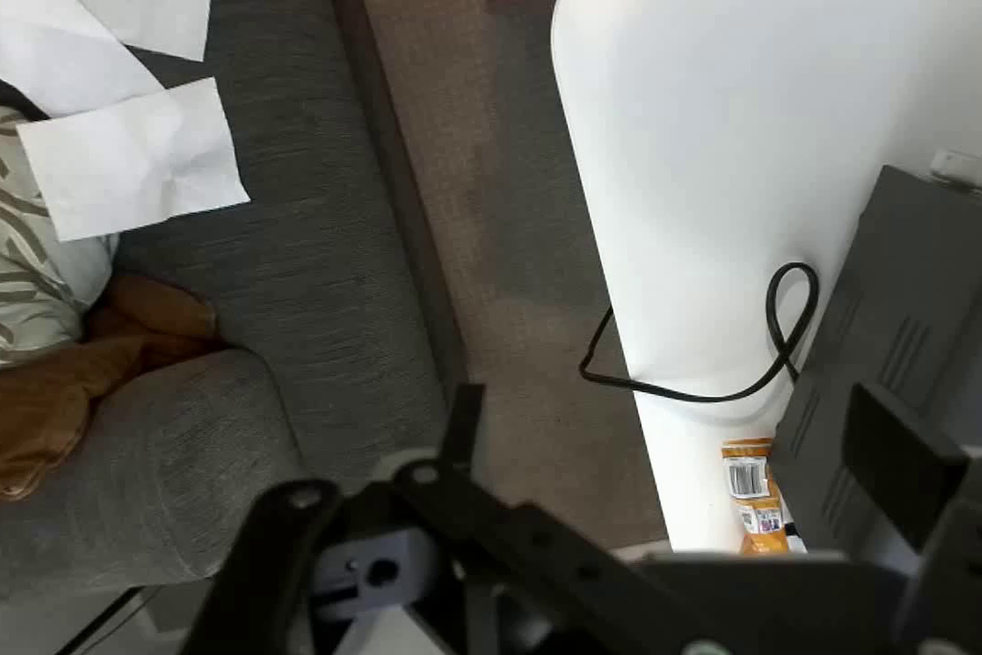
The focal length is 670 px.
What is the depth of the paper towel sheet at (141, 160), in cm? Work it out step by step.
Physical span ≈ 25.4 cm
Endpoints: (39, 186), (231, 139)
Span in pixels = √((231 − 39)² + (186 − 139)²) = 198 px
Depth = focal length × physical span ÷ span in pixels = 670 × 25.4 ÷ 198 = 85.9 cm
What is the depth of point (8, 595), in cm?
81.1
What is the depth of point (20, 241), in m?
0.815
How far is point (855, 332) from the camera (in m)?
0.414
